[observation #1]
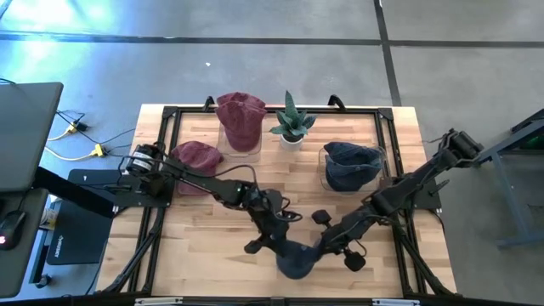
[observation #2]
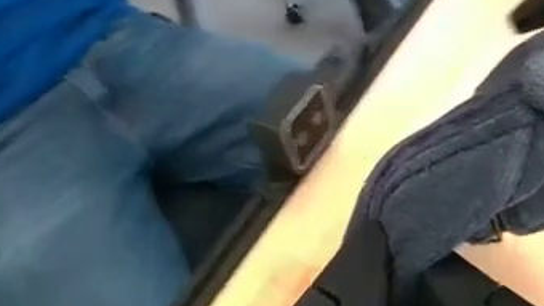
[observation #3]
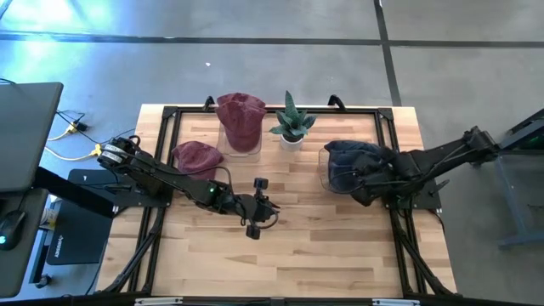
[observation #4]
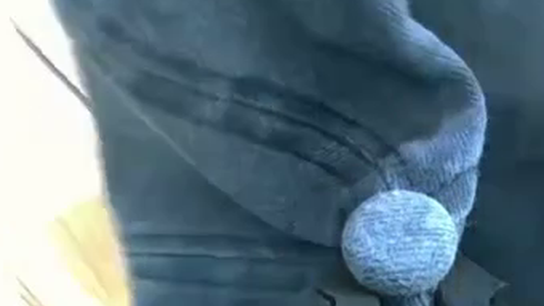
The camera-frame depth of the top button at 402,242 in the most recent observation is 7.5 centimetres.
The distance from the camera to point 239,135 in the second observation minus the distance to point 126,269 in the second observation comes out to 8.8 centimetres.
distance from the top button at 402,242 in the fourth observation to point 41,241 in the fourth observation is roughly 22.1 centimetres
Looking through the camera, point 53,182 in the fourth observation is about 25.7 centimetres away.
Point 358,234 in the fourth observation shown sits 7.8 centimetres from the camera.
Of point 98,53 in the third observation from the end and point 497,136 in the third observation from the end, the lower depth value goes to point 497,136 in the third observation from the end.
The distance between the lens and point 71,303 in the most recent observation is 25.6 centimetres.
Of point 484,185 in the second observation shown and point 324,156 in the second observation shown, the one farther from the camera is point 324,156 in the second observation shown.
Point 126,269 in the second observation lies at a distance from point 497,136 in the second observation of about 53.7 centimetres.
